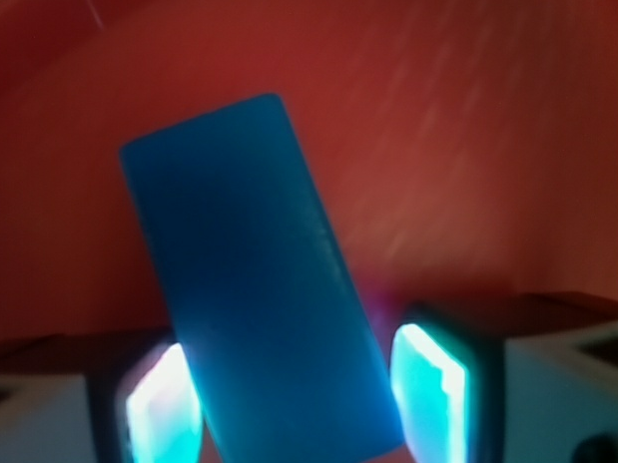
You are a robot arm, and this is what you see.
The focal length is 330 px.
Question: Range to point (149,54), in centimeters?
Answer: It's 8.2cm away.

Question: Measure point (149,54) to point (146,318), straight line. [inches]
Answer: I'd say 2.7in.

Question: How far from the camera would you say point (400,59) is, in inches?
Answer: That's 3.3in.

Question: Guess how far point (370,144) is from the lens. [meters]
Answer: It's about 0.083m away.

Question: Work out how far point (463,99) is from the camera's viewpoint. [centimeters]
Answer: Close to 8.4cm.

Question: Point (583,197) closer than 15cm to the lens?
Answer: Yes.

